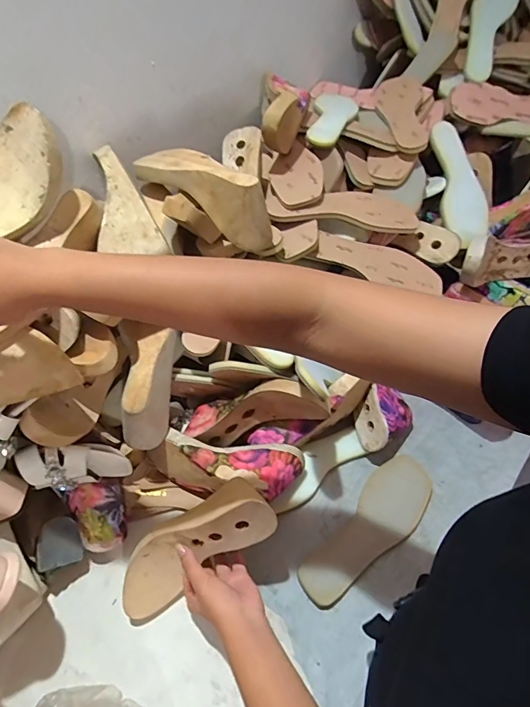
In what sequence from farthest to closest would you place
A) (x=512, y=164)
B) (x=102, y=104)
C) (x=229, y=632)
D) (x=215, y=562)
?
(x=512, y=164) > (x=102, y=104) > (x=215, y=562) > (x=229, y=632)

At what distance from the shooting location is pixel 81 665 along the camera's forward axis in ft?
1.65

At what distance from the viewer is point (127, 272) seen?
0.31m

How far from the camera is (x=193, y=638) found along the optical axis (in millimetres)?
507

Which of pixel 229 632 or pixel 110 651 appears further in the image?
pixel 110 651

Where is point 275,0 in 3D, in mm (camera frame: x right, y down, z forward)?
(24, -792, 927)

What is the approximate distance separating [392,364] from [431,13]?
93.5 cm

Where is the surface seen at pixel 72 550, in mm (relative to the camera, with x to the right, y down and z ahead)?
(-249, 255, 535)

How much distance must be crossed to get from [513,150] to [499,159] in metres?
0.03

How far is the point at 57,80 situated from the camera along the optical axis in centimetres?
52.7

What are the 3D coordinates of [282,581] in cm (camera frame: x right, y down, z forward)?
(2.3, 30.0, 54.3)

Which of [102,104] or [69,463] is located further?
[102,104]

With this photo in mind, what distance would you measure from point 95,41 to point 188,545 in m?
0.65

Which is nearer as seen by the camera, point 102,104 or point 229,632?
point 229,632

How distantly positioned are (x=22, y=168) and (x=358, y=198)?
466mm

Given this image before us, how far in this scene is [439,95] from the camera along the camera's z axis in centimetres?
80.7

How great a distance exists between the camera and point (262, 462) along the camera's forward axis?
574 millimetres

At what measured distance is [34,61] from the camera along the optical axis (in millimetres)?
504

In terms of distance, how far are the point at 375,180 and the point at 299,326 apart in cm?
53.1

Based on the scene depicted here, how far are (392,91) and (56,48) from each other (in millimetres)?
592

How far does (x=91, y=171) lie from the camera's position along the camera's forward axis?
59.9 centimetres

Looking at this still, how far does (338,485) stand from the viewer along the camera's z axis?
0.62 m

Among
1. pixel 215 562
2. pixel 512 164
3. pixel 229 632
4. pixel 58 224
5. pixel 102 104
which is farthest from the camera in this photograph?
pixel 512 164
